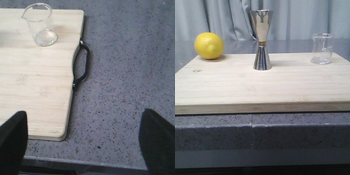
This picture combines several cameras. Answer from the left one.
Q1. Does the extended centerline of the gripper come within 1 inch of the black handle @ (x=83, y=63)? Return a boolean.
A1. false

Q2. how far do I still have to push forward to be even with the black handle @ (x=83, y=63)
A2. 26.3 centimetres

